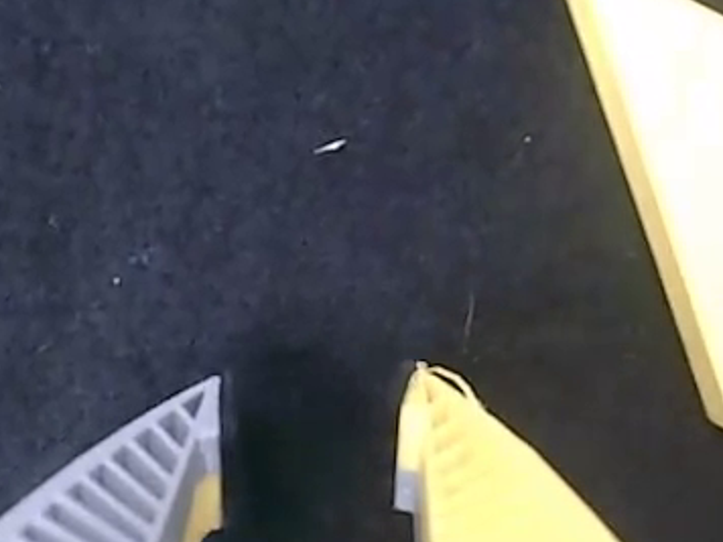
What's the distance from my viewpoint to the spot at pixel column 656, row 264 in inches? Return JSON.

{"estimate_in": 5}

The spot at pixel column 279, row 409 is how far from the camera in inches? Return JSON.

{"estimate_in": 5}

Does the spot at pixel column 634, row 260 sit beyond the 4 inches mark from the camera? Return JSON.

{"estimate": true}

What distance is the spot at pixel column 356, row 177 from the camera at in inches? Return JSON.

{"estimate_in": 5}

